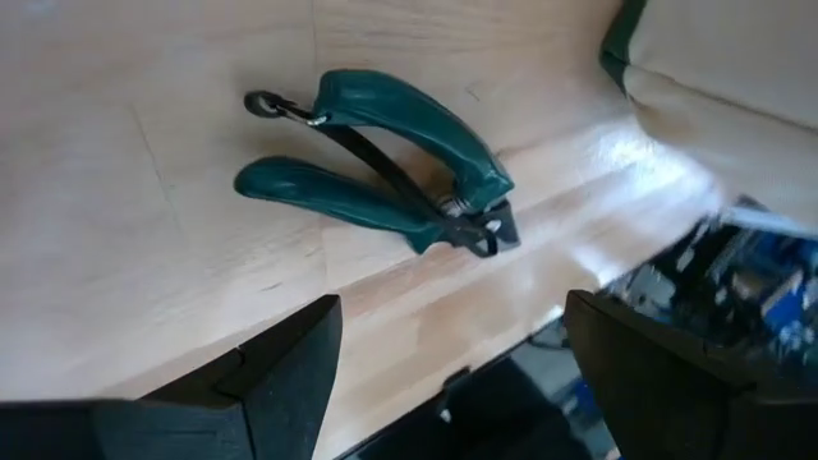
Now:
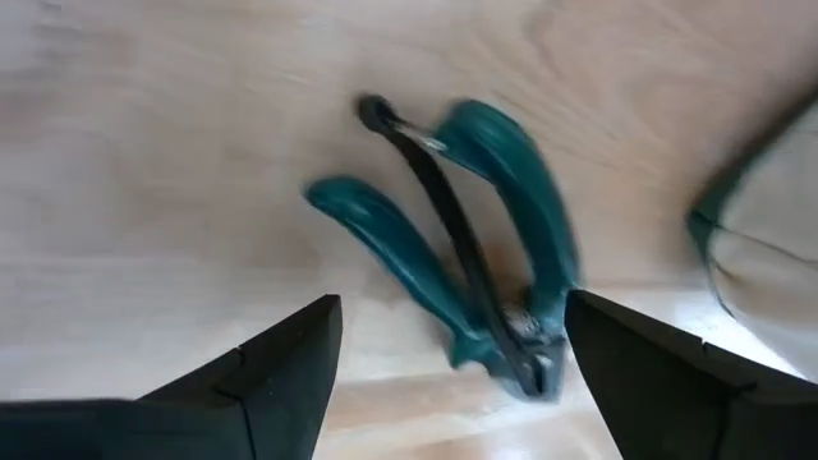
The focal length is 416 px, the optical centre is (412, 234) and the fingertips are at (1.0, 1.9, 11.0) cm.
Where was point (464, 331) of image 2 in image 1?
[413, 231]
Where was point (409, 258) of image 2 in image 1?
[342, 198]
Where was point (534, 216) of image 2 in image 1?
[426, 142]
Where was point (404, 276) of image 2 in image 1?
[343, 214]
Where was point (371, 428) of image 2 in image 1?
[376, 309]
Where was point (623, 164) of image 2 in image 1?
[519, 38]
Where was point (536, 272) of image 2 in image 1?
[453, 170]
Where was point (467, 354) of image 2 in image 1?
[425, 241]
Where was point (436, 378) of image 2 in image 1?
[410, 262]
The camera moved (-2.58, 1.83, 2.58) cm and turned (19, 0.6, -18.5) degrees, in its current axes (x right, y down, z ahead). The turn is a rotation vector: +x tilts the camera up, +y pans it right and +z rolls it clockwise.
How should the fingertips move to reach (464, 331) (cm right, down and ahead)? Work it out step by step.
Match in image 1: (413, 231)
Lens distortion: small
Without the rotation = (413, 231) rotated by (-19, -0.6, 18.5) degrees = (386, 371)
Parallax in x = 386 − 464 = -78 px
Pixels from centre = 386 − 412 = -26 px
Depth = (focal length × move right − pixels from centre × move ahead) ÷ parallax = (416 × (-2.58) − (-26) × 2.58) ÷ (-78) = (-1073.28 − (-67.08)) ÷ (-78) = -1006.2 ÷ (-78) = 12.9 cm
Right of the camera = (x − centre x) × depth ÷ focal length = (464 − 412) × 12.9 ÷ 416 = 1.6 cm
Down from the camera = (y − centre y) × depth ÷ focal length = (331 − 234) × 12.9 ÷ 416 = 3.0 cm
Offset = (right, down, depth) − fingertips = (1.6, 3.0, 12.9) − (1.0, 1.9, 11.0) = (0.6, 1.1, 1.9) cm
Would closing now pinch that exact spot? maybe
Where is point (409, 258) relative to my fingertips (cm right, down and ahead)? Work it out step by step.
Match in image 1: (342, 198)
Lens distortion: small
Without the rotation = (342, 198) rotated by (-19, -0.6, 18.5) degrees = (329, 314)
Parallax in x = 329 − 409 = -80 px
Pixels from centre = 329 − 412 = -83 px
Depth = (focal length × move right − pixels from centre × move ahead) ÷ parallax = (416 × (-2.58) − (-83) × 2.58) ÷ (-80) = (-1073.28 − (-214.14)) ÷ (-80) = -859.14 ÷ (-80) = 10.7 cm
Right of the camera = (x − centre x) × depth ÷ focal length = (409 − 412) × 10.7 ÷ 416 = -0.1 cm
Down from the camera = (y − centre y) × depth ÷ focal length = (258 − 234) × 10.7 ÷ 416 = 0.6 cm
Offset = (right, down, depth) − fingertips = (-0.1, 0.6, 10.7) − (1.0, 1.9, 11.0) = (-1.1, -1.3, -0.3) cm
Would closing now pinch that exact spot? maybe
